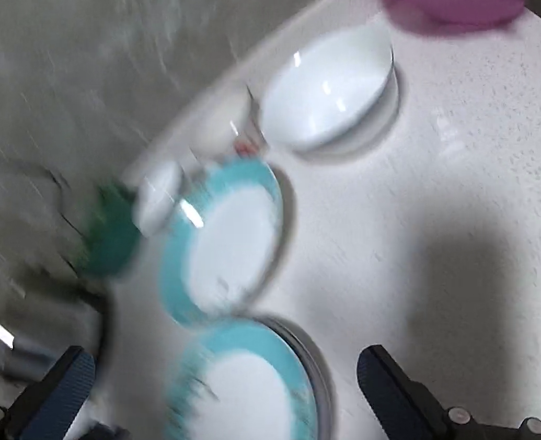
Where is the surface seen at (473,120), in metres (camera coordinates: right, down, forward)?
(0.172, -0.085, 0.217)

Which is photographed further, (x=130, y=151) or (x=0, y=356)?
(x=130, y=151)

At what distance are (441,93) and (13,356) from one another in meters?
0.689

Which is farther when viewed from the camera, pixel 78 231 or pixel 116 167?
pixel 78 231

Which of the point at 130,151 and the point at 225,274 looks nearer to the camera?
the point at 225,274

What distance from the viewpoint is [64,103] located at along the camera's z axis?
0.421 metres

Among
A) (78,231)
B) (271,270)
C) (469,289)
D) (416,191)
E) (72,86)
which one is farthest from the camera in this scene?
(78,231)

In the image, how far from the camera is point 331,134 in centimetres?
24.3

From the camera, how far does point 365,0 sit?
1.082 feet

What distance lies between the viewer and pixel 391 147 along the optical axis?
0.881 feet

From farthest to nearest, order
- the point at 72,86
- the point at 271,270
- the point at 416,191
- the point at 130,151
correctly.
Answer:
the point at 130,151
the point at 72,86
the point at 271,270
the point at 416,191

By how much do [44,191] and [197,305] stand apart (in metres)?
0.519

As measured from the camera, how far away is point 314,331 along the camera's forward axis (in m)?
0.246

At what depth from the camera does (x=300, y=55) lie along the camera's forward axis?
0.331 metres

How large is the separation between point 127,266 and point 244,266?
1.131 ft

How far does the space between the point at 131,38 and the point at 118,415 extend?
563 millimetres

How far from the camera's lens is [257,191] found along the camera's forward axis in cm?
38.0

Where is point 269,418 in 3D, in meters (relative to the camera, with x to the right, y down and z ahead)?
(0.005, 0.163, 0.227)

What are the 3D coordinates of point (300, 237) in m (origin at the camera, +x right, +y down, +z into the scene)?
(0.029, 0.016, 0.303)

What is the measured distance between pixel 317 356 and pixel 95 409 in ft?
1.562

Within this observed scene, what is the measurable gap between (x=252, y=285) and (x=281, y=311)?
0.052 metres

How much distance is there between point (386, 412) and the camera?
0.266 ft

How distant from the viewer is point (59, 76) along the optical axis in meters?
0.377
